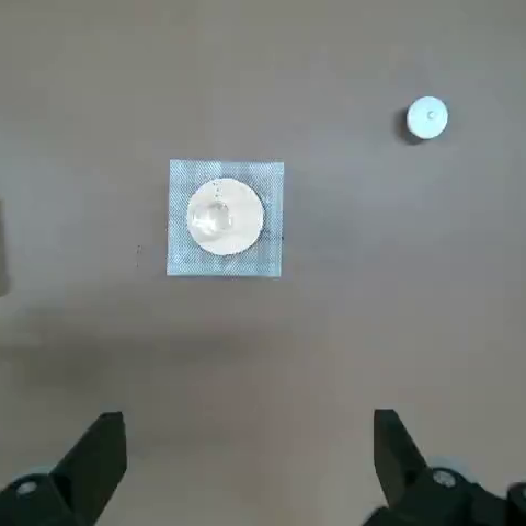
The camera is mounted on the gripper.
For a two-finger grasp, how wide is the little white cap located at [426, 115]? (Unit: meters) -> About 0.051 m
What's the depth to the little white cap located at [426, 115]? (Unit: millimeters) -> About 539 mm
